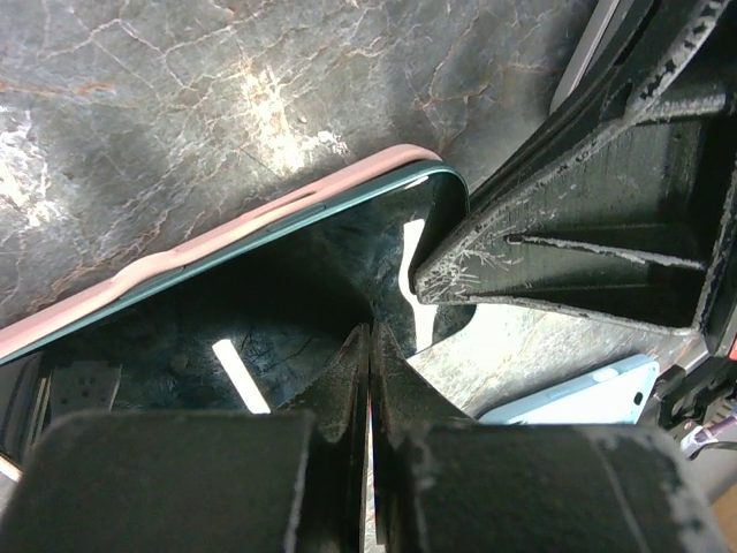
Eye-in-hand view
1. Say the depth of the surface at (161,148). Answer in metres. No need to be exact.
0.11 m
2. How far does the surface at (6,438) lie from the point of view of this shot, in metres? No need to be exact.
0.12 m
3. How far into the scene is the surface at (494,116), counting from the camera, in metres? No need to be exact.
0.16 m
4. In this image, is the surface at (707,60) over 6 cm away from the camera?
yes
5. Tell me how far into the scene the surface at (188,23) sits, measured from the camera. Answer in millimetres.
106 mm
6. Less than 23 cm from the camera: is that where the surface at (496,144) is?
yes
